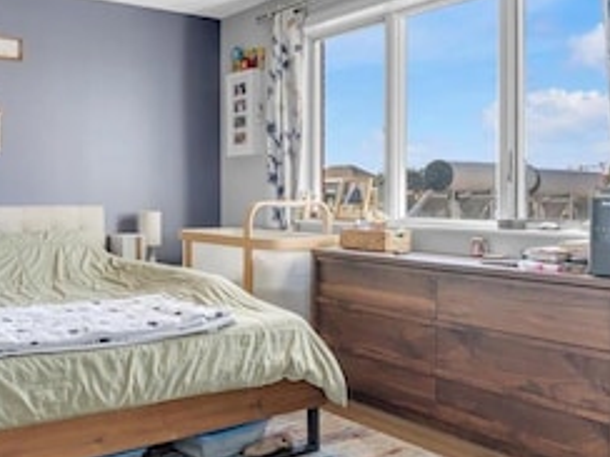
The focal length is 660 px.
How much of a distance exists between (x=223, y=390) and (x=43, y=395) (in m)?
0.75

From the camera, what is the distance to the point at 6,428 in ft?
6.58

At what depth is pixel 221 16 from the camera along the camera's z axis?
17.1ft

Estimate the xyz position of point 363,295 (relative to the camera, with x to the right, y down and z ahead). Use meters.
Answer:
(0.27, 0.35, 3.76)

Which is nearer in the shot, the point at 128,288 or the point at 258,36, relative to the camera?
the point at 128,288

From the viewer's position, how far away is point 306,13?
4497 mm

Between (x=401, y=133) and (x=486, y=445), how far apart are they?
183 cm

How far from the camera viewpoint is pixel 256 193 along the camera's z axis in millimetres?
5034

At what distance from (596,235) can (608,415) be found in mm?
684

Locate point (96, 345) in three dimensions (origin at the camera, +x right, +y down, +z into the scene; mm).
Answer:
(-750, 420, 2272)

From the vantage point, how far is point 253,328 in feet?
8.95

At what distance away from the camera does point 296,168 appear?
4.68m

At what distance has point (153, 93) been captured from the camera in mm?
4881

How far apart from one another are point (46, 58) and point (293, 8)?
1.73m

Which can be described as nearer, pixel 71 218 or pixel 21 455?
pixel 21 455

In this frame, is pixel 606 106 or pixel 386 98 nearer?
pixel 606 106

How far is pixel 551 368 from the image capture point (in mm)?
3054

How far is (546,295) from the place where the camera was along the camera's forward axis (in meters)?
3.06

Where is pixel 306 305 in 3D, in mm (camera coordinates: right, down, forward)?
(-35, 444, 3993)

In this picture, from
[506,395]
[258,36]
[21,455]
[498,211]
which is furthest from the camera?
[258,36]

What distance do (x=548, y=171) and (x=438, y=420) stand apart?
134 centimetres

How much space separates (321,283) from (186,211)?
1.62 meters

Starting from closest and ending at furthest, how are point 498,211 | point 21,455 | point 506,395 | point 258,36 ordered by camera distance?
point 21,455 < point 506,395 < point 498,211 < point 258,36
